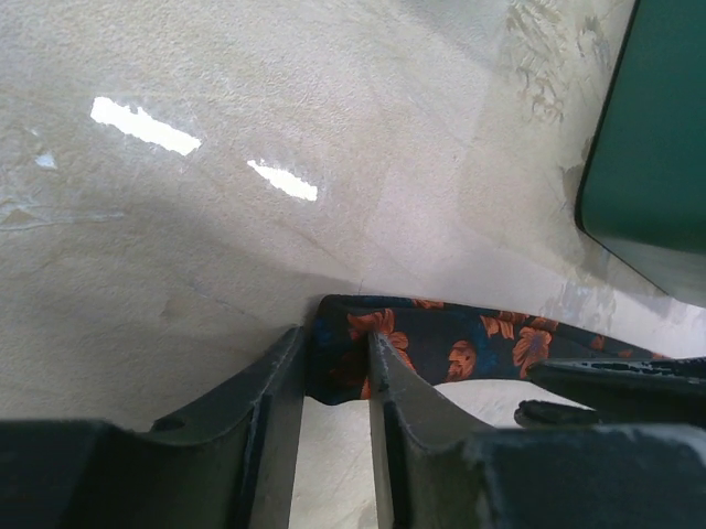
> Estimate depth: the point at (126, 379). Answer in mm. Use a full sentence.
In this image, the depth of the point at (126, 379) is roughly 120 millimeters.
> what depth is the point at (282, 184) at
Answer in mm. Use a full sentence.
Seen from the camera, the point at (282, 184) lies at a depth of 139 millimeters.
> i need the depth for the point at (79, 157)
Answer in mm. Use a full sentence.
Looking through the camera, the point at (79, 157) is about 103 millimeters away.
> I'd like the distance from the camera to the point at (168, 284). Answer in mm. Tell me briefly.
The camera depth at the point at (168, 284) is 122 millimeters.
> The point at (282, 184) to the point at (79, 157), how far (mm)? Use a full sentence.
The point at (282, 184) and the point at (79, 157) sit about 56 millimeters from each other.
